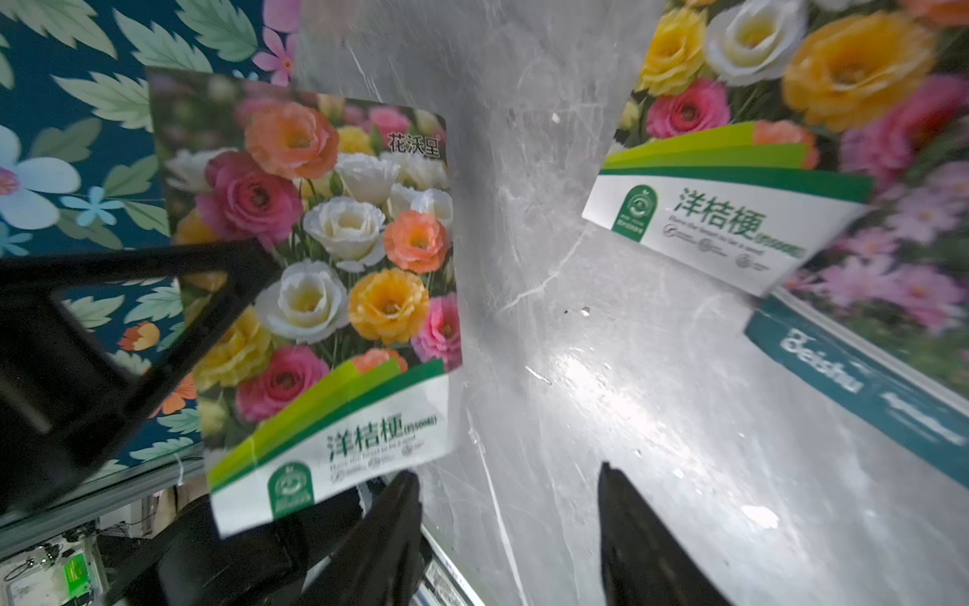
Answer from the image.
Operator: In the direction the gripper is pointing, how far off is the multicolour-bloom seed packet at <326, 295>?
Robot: About 2.8 in along the axis.
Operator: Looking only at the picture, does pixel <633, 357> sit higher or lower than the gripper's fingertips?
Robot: In the picture, pixel <633, 357> appears higher than the gripper's fingertips.
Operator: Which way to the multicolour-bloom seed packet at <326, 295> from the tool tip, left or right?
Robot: Left, no doubt.
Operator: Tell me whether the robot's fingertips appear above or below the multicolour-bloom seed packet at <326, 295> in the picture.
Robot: In the picture, the robot's fingertips are below the multicolour-bloom seed packet at <326, 295>.
